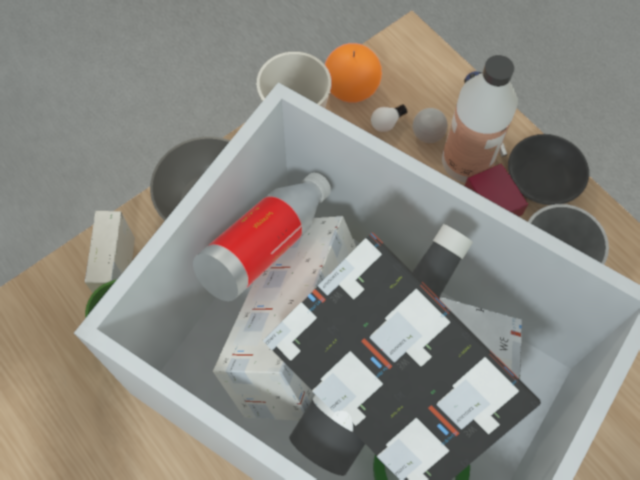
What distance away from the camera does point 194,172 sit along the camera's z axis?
972mm

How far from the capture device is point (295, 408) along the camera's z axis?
2.378 ft

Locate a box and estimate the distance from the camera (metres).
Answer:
(108,249), 0.860 metres

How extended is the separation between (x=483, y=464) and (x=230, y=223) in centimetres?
36.4

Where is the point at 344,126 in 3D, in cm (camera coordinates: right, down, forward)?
(2.3, -10.6, 75.2)

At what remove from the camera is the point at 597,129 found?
1749mm

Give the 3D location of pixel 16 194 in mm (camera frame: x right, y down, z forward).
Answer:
(-636, -95, 1682)

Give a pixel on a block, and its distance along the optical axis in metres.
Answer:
[498, 189], 0.938 metres

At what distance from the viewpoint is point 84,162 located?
1.71 metres

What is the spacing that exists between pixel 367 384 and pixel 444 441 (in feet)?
0.26

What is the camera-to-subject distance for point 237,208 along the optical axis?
819mm

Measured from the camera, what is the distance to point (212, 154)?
967mm

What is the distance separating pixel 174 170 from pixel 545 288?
1.486ft

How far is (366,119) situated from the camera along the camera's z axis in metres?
1.01

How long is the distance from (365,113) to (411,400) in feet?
1.50

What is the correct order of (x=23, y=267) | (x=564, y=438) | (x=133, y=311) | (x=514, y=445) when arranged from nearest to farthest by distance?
(x=564, y=438) < (x=133, y=311) < (x=514, y=445) < (x=23, y=267)

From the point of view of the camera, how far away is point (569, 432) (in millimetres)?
670

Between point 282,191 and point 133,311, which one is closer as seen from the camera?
point 133,311

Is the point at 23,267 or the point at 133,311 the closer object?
the point at 133,311
